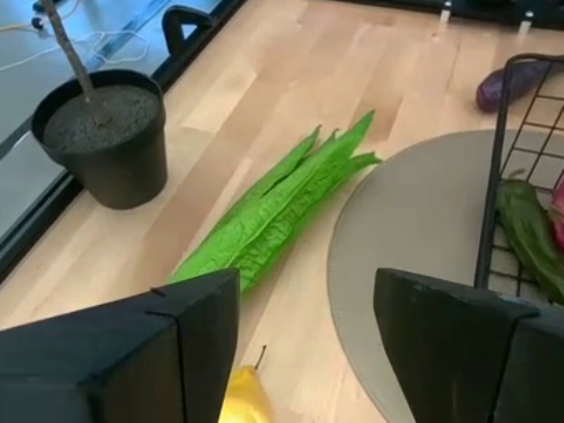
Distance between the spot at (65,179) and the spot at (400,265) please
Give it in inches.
15.1 inches

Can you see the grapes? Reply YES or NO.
NO

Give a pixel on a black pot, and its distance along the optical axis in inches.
(100,139), 17.3 inches

